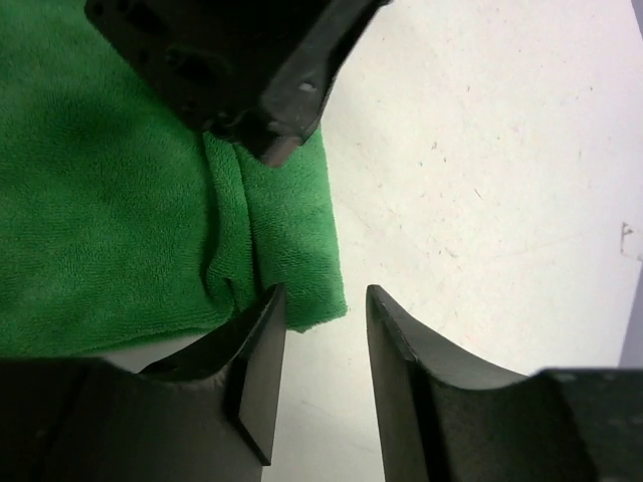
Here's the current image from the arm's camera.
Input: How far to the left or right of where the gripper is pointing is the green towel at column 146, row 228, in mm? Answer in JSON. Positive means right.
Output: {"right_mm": -74}
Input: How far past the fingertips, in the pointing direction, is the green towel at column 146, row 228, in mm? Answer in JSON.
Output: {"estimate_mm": 27}
